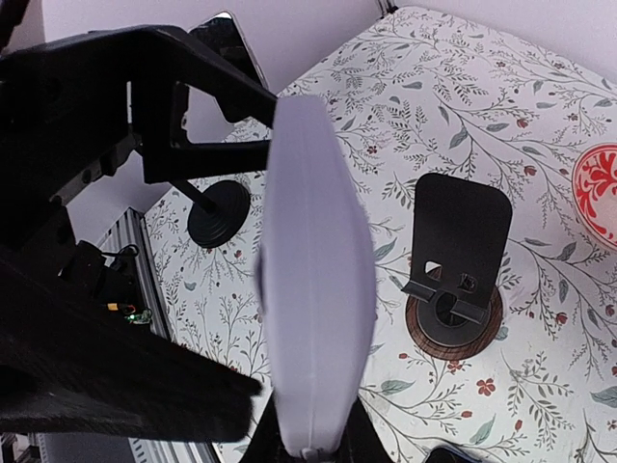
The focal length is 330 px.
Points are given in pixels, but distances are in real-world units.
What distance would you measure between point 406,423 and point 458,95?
0.408 metres

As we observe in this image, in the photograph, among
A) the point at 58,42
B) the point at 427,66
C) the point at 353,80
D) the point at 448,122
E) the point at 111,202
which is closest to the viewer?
the point at 58,42

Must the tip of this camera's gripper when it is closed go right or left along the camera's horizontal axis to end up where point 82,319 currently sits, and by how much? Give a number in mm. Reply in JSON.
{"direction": "left", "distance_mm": 28}

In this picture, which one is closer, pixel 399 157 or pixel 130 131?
pixel 130 131

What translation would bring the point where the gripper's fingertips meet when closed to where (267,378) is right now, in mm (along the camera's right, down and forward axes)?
(-47, 111, 240)

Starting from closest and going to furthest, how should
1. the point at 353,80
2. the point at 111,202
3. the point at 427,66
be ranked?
the point at 427,66 → the point at 353,80 → the point at 111,202

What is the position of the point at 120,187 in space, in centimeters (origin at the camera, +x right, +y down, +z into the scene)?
(-39.6, -8.8, 61.0)

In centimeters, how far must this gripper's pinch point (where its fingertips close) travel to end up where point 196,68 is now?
11.7

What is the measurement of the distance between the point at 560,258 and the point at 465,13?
0.478 meters

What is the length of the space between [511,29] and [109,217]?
2.853 ft

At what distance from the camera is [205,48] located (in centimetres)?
10.7

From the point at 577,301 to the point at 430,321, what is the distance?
0.147 metres

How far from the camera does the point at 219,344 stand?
379 millimetres

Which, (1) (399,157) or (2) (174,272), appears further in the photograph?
(2) (174,272)

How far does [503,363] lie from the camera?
0.240 m

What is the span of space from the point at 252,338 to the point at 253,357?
0.023m

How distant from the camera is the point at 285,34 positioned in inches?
22.89

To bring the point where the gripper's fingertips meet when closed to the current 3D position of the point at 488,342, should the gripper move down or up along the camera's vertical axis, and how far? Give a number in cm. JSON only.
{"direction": "down", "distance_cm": 4.9}

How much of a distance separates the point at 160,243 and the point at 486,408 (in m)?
0.526

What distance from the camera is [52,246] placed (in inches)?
3.24

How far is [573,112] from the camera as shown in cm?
30.6

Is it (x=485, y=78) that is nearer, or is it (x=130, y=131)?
(x=130, y=131)

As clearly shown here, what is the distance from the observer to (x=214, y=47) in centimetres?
36.4

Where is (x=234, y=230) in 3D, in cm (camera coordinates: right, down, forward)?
(-10.5, 0.1, 45.5)

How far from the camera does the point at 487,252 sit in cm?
19.2

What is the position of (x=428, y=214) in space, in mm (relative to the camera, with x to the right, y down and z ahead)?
(80, -10, 212)

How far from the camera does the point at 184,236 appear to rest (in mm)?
505
